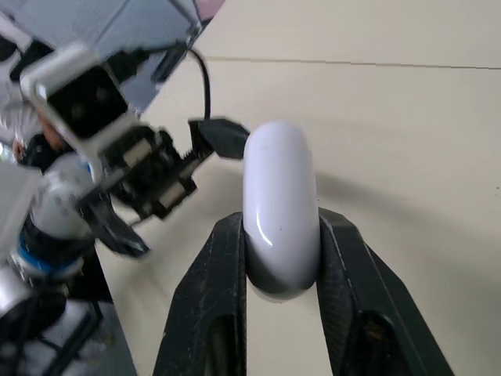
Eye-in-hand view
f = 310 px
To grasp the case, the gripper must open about 2.0 centimeters.
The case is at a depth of 8.1 centimeters.
